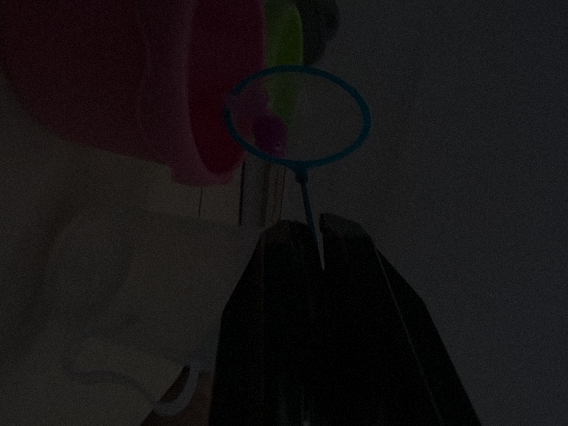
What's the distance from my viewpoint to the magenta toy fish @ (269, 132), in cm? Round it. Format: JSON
{"answer_cm": 17}
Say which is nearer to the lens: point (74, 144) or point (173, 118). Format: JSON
{"answer": "point (173, 118)"}
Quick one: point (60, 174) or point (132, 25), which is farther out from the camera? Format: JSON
{"answer": "point (60, 174)"}
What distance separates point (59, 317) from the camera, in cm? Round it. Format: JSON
{"answer_cm": 22}
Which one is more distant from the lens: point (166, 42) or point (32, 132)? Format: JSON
{"answer": "point (32, 132)"}
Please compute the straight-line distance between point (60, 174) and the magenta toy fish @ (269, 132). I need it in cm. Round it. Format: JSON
{"answer_cm": 13}
